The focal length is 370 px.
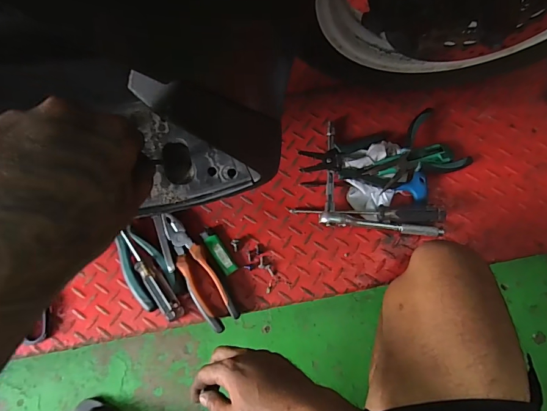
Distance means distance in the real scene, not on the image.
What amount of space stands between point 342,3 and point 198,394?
0.507 metres

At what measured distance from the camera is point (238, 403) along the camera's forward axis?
36.5 centimetres

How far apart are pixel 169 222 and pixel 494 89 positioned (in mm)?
597

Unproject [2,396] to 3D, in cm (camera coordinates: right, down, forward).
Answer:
(-48.1, 34.1, 70.8)

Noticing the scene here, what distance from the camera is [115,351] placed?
2.337ft

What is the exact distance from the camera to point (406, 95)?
64.0 cm

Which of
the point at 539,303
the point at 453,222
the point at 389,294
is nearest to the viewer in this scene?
the point at 389,294

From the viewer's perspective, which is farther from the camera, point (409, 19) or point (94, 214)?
point (409, 19)

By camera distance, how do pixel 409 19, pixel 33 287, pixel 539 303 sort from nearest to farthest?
pixel 33 287
pixel 409 19
pixel 539 303

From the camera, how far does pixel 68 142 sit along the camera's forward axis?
0.196m

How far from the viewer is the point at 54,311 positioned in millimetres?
595

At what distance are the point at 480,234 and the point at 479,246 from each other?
0.019 m

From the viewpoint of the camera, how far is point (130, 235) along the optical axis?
0.597m

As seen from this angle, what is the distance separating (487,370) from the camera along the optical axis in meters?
0.369

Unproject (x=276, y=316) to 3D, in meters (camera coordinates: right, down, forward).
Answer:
(0.007, 0.211, 0.709)

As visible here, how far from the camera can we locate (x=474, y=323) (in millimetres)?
395

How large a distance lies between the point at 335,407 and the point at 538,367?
21.21 inches

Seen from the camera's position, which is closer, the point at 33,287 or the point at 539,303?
the point at 33,287

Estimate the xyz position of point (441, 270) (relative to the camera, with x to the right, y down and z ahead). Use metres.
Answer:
(0.209, 0.081, 0.444)

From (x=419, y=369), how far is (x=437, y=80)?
477 millimetres

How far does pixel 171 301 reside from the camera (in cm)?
56.4

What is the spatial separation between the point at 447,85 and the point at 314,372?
0.565 m

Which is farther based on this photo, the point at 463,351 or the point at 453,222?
the point at 453,222
